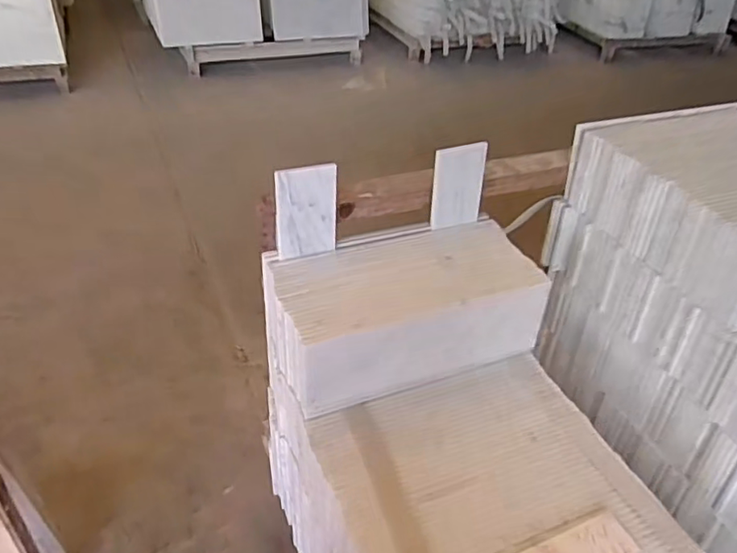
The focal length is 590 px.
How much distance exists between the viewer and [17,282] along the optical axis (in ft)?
7.397

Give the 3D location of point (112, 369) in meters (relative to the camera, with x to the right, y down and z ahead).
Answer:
(-0.822, 0.299, 1.862)

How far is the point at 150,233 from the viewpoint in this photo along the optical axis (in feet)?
8.278

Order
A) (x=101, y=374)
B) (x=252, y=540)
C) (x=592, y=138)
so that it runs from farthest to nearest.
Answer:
(x=101, y=374)
(x=252, y=540)
(x=592, y=138)

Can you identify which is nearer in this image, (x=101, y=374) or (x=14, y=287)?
(x=101, y=374)

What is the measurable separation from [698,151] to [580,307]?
0.365 meters

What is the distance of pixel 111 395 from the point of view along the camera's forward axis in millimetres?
1784

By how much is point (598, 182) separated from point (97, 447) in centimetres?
146.5

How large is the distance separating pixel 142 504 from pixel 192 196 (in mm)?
1597

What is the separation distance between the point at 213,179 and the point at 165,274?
0.703m

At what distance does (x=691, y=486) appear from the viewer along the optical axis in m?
1.062

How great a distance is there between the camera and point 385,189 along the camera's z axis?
1.098 meters

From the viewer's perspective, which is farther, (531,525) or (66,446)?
(66,446)

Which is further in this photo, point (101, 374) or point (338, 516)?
point (101, 374)

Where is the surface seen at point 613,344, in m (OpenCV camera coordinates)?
(0.493, 0.139, 1.195)

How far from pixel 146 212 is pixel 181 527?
5.461 feet

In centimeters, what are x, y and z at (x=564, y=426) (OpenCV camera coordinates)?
(32.5, 25.1, 97.5)

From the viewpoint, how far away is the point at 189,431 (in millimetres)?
1686

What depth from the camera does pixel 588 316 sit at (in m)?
1.233

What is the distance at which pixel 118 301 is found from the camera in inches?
87.57

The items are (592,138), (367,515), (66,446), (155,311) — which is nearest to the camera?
(367,515)

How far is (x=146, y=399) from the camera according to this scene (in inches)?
70.29

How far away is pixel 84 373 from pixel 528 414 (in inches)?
57.10
